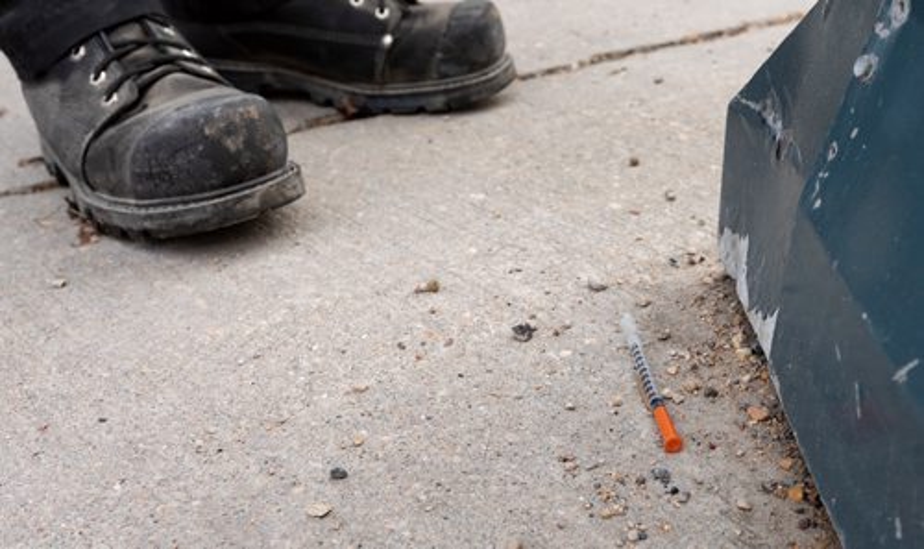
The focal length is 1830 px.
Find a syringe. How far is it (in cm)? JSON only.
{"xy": [651, 387], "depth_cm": 97.1}
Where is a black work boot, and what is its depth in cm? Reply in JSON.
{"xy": [159, 137], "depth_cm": 113.7}
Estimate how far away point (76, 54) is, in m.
1.206
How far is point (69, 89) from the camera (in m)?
1.205
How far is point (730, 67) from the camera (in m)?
1.411
